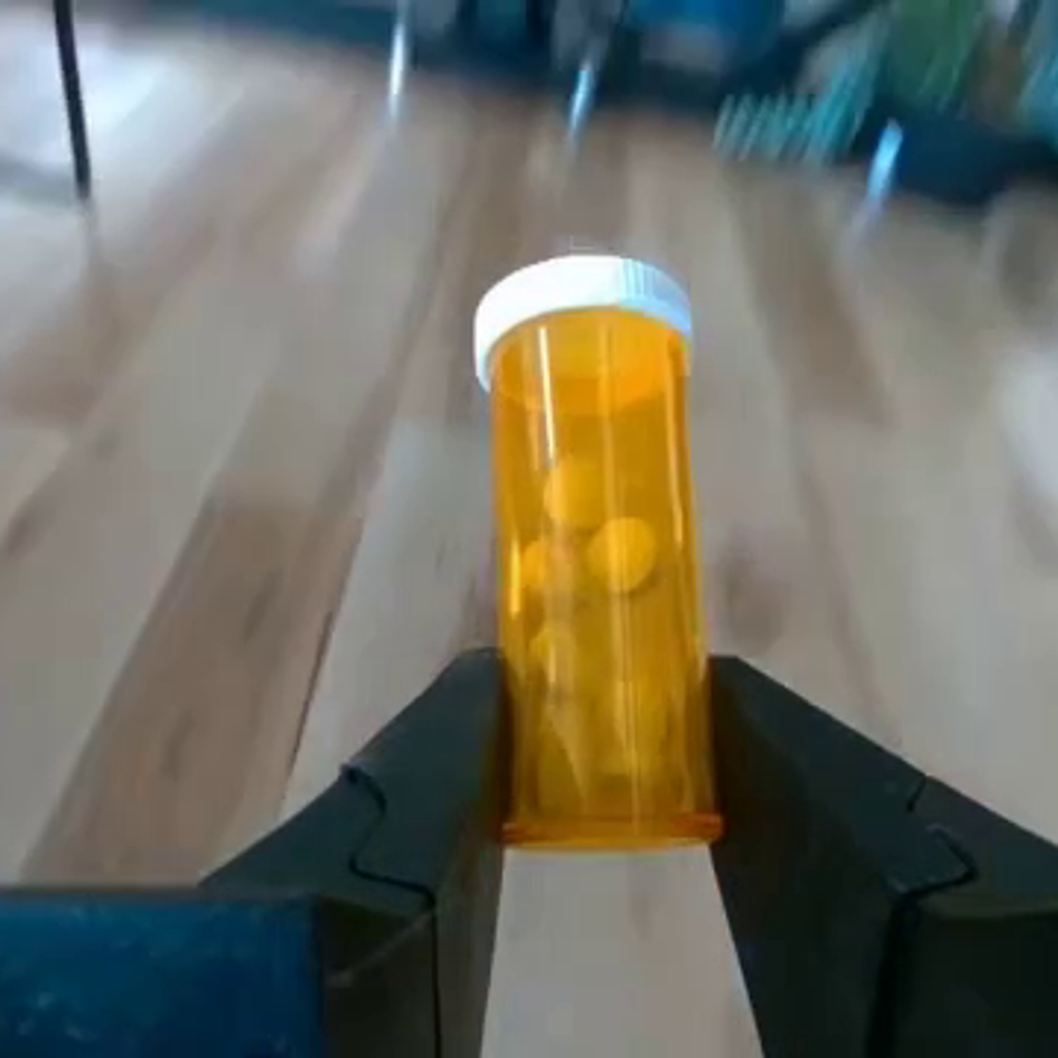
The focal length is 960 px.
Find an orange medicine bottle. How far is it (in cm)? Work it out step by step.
Position in the image: (595, 559)
Edge pixels: (578, 257), (612, 850)
Size in pixels = √((612 - 578)² + (850 - 257)²) = 594 px
Real size ≈ 6.5 cm
Depth = focal length · real size / size in pixels = 960 · 6.5 / 594 = 10.5 cm
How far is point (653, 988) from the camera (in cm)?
18.6
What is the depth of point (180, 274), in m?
0.351
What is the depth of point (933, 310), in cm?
42.8
